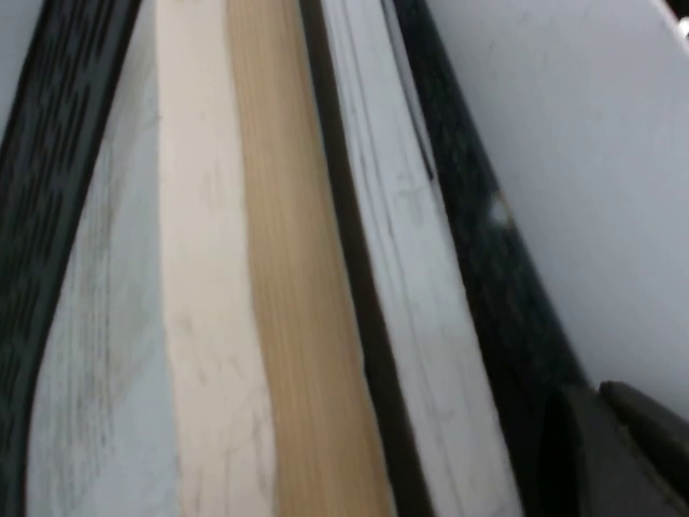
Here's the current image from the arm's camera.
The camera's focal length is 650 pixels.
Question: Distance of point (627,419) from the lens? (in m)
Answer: Roughly 0.098 m from the viewpoint.

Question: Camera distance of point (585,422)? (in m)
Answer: Looks like 0.097 m.

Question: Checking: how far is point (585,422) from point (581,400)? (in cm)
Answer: About 0.8 cm apart.

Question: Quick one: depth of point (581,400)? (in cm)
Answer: Its depth is about 10.4 cm.

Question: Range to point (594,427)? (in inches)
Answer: Estimated at 3.7 in.

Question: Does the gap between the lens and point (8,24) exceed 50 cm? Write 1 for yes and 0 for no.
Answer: 0

